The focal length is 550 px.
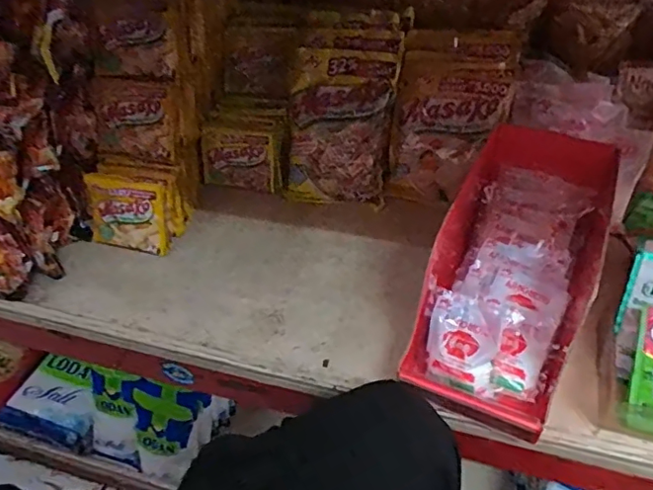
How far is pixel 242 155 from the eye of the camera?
62.8 centimetres

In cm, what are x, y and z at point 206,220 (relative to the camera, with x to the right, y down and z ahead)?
(-13.7, -2.8, 62.7)

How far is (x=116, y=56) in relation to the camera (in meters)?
0.56

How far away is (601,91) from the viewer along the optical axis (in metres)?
0.54

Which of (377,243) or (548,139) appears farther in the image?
(377,243)

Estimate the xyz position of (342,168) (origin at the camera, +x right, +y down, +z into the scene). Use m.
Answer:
(0.017, -0.085, 0.608)

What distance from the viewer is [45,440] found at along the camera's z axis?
2.908ft

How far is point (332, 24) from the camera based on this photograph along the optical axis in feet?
1.95

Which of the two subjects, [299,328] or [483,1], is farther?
[483,1]

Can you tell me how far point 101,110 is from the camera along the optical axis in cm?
58.4

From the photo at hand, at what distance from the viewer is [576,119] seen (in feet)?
1.74

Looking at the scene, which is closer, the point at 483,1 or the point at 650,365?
the point at 650,365

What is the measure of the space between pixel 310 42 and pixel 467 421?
1.398 feet

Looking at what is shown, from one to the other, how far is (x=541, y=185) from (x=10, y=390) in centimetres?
90.3

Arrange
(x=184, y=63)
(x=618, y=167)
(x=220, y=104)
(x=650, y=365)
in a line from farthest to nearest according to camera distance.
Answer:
(x=220, y=104)
(x=184, y=63)
(x=618, y=167)
(x=650, y=365)

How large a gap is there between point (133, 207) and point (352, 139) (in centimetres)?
24.4

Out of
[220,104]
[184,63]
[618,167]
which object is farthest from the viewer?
[220,104]

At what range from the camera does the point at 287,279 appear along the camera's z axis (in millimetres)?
543

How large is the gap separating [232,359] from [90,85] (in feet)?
1.08

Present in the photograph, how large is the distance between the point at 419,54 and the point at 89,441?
0.76 meters

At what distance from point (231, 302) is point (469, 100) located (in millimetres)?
328

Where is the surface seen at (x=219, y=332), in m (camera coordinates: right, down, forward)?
(-0.099, 0.081, 0.507)

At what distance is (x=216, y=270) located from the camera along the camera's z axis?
56.8 centimetres
